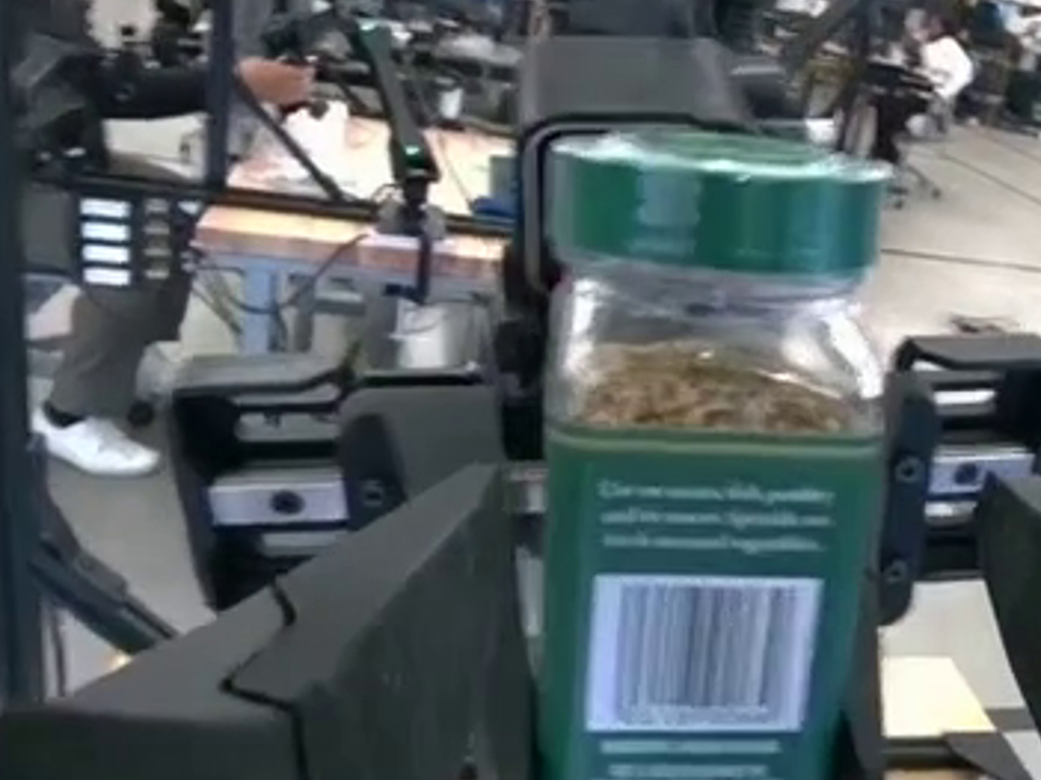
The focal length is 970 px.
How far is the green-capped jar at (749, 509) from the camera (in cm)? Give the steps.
Actual span ≈ 4.0 cm
Opposite edges: (550, 506), (876, 512)
Apparent span = √((876 − 550)² + (512 − 506)²) = 326 px
Distance = focal length × actual span ÷ apparent span = 970 × 4.0 ÷ 326 = 11.9 cm
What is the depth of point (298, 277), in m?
1.780
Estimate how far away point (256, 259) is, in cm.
173.7
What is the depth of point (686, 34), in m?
0.239
